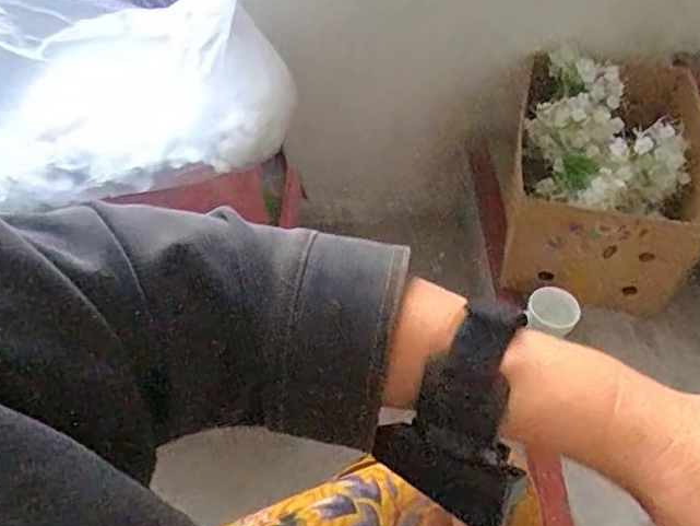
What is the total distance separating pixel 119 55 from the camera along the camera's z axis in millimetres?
643

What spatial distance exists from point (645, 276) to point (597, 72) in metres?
0.29

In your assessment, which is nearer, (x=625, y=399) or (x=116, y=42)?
(x=625, y=399)

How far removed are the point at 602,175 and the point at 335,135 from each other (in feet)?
1.42

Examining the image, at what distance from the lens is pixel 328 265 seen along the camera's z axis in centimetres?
28.2

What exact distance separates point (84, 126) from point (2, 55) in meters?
0.10

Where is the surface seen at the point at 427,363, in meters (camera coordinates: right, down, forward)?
(0.034, 0.044, 0.269)

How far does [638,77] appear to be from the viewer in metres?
0.83

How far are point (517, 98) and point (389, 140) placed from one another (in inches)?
8.41

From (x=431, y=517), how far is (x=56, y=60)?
1.892ft

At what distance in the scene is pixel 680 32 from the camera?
34.43 inches

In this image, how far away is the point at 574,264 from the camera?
29.48 inches

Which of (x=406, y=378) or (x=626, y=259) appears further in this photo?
(x=626, y=259)

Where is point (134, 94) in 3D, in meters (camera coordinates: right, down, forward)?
(-0.225, -0.176, 0.643)

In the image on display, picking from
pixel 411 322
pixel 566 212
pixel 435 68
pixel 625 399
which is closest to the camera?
pixel 625 399

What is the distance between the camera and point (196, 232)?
11.12 inches

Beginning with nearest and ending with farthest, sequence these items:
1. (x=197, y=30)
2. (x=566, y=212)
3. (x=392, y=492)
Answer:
(x=392, y=492) < (x=197, y=30) < (x=566, y=212)

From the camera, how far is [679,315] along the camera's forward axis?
759 millimetres

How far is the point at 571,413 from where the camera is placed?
239mm

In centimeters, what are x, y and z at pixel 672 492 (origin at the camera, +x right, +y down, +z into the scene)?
(11.7, 8.3, 22.2)

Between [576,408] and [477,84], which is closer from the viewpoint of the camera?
[576,408]

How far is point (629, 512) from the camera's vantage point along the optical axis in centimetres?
62.2

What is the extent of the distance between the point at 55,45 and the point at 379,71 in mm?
460
